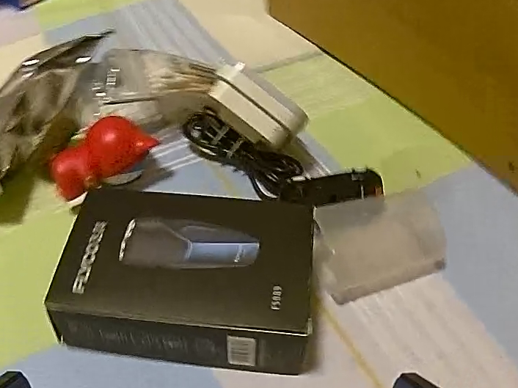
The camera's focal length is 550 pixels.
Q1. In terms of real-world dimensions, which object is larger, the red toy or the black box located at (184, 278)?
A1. black box

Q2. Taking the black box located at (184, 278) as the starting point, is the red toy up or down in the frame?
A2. up

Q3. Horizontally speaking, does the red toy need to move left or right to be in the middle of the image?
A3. right

